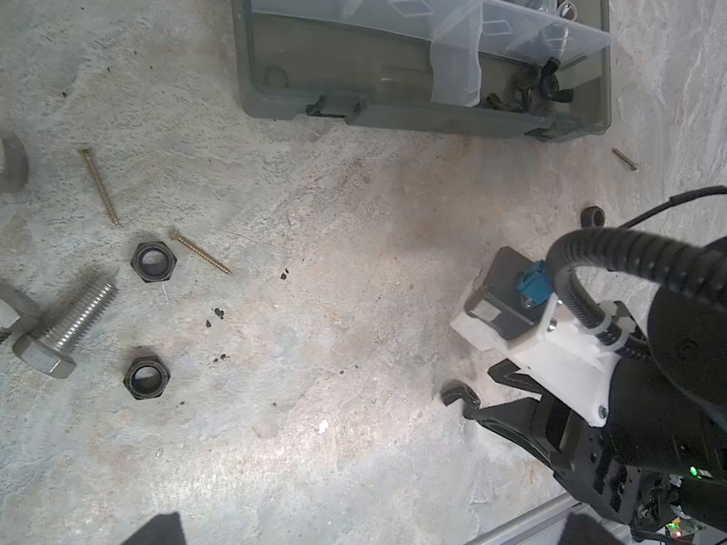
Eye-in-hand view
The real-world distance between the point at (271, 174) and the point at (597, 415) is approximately 22.9cm.
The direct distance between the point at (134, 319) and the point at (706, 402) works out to 25.9cm.
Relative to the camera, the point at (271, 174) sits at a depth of 26.7cm.
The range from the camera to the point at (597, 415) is 19.7cm.
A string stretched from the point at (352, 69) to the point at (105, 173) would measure 16.9cm.
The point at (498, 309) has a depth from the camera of 19.2cm.
